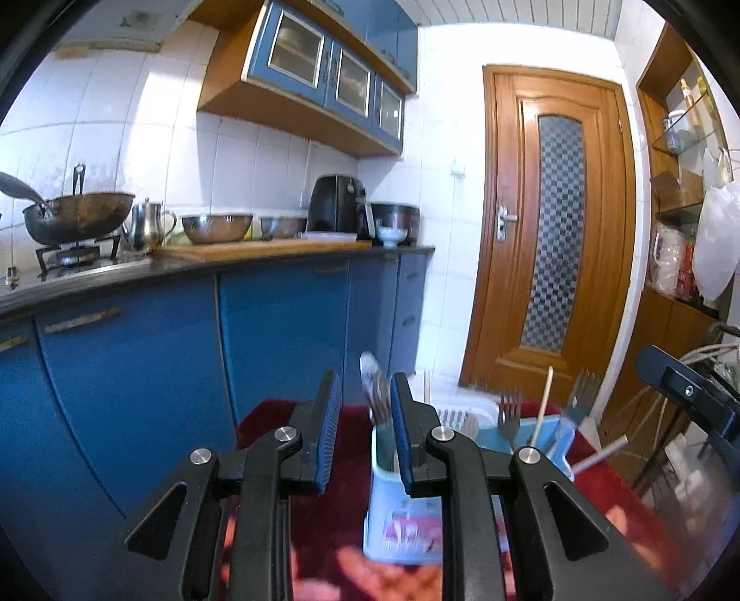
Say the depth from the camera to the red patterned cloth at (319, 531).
22.9 cm.
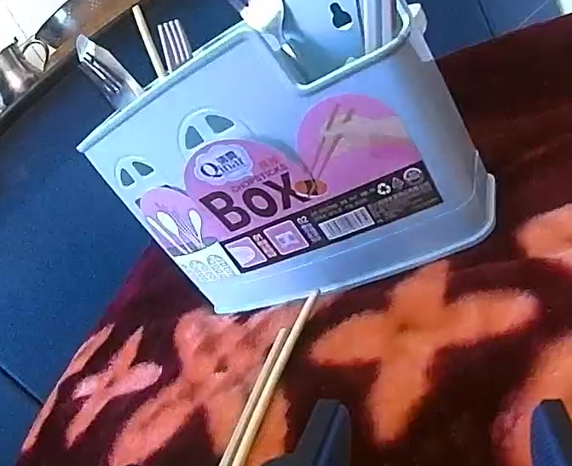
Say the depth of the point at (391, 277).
25.7 cm.
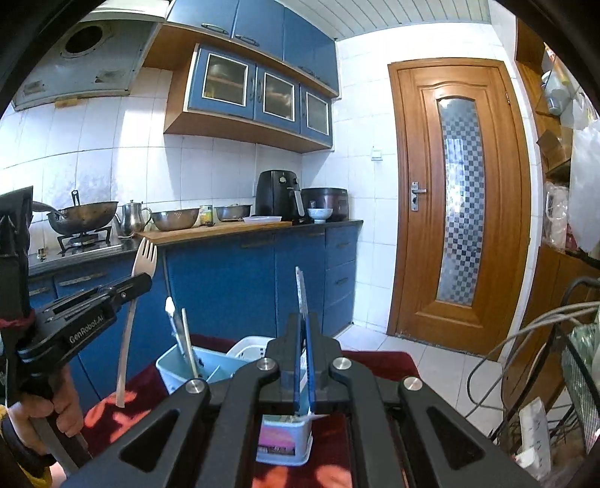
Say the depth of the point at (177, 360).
26.6 cm.
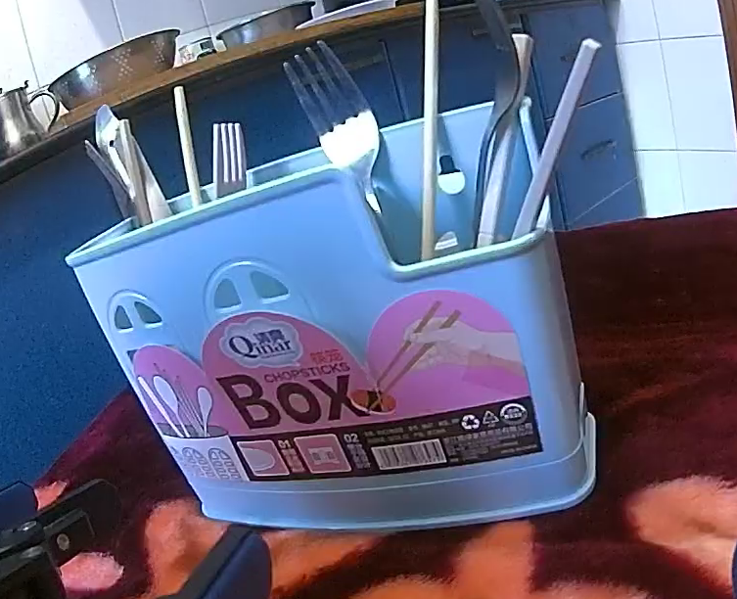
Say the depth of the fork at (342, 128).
22.9 cm.
